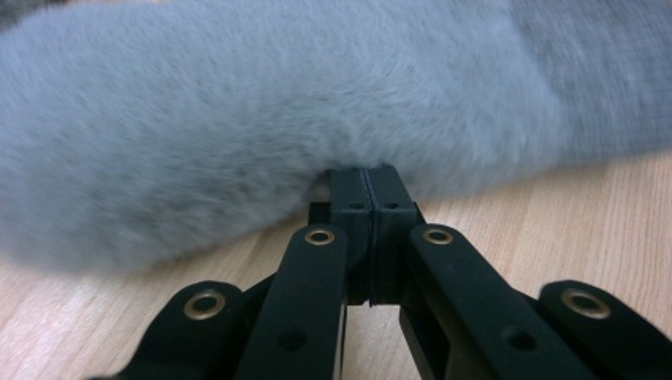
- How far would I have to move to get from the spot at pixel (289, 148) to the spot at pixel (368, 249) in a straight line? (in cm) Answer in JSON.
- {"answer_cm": 3.7}
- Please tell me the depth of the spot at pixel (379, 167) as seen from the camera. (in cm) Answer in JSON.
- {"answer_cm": 10.2}
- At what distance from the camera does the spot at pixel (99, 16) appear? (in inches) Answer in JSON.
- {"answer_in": 4.1}
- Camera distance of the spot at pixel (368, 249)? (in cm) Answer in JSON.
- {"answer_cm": 8.1}
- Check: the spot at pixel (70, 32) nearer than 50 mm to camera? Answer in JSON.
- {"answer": false}
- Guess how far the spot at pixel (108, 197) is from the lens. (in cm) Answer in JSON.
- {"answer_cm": 8.6}
